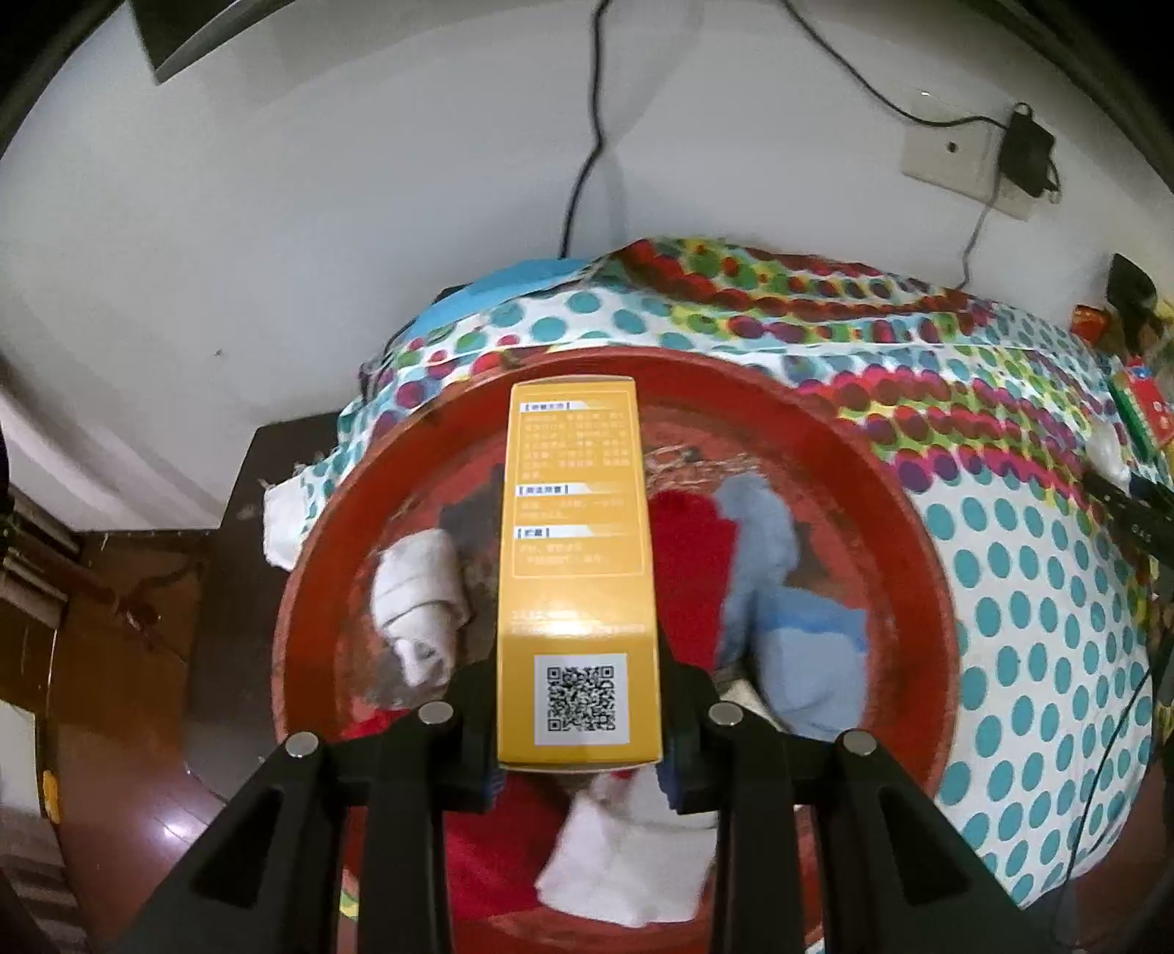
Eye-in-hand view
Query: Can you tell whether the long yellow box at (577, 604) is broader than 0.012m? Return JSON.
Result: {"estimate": true}
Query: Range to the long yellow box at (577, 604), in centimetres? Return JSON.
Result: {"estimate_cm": 8.3}
